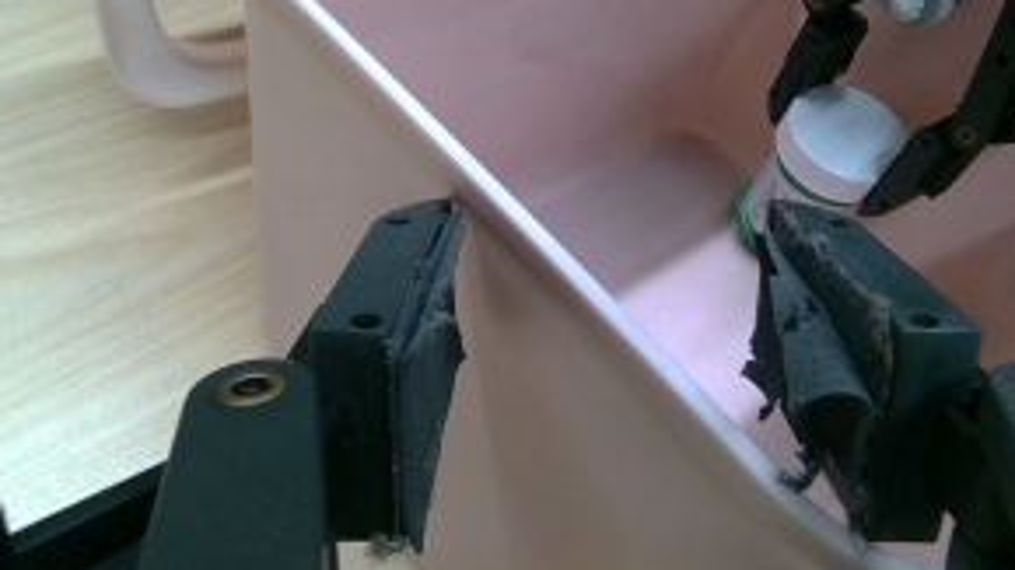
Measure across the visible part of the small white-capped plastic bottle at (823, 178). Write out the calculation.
Real size ~ 3.0 cm
Edge pixels: (779, 144), (857, 204)
Size in pixels = sqrt((857 - 779)**2 + (204 - 144)**2) = 98 px
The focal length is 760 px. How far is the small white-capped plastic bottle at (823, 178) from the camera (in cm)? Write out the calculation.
Depth = focal length * real size / size in pixels = 760 * 3.0 / 98 = 23.3 cm
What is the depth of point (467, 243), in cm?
9.8
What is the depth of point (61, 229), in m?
0.224
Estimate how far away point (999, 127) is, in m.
0.201
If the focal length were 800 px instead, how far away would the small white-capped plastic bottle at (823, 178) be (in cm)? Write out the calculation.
Depth = focal length * real size / size in pixels = 800 * 3.0 / 98 = 24.5 cm
